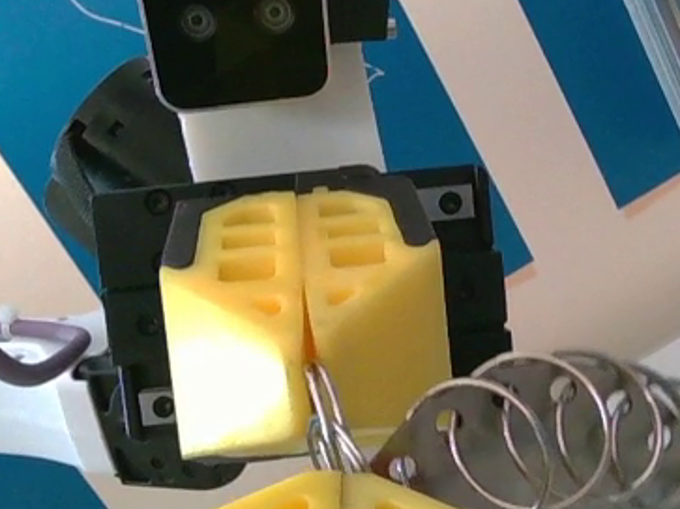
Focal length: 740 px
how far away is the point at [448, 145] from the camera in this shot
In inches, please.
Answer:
30 inches
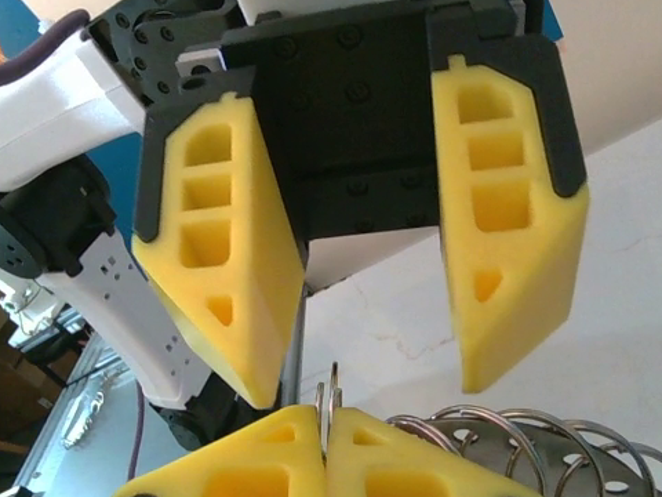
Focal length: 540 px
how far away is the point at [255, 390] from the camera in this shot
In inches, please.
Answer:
4 inches
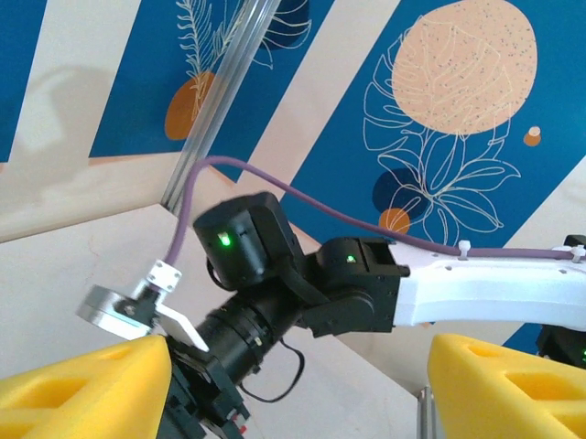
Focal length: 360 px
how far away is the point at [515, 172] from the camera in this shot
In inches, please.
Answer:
25 inches
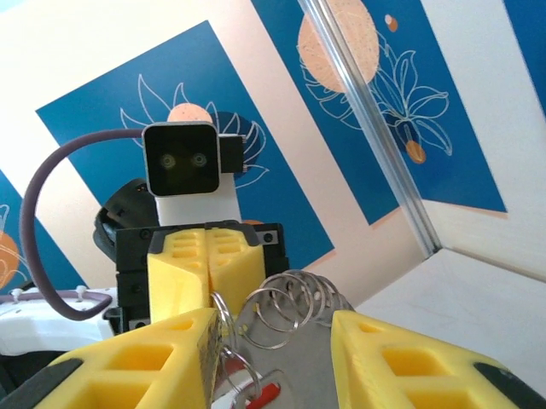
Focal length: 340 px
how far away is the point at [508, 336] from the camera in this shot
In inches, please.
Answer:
21 inches
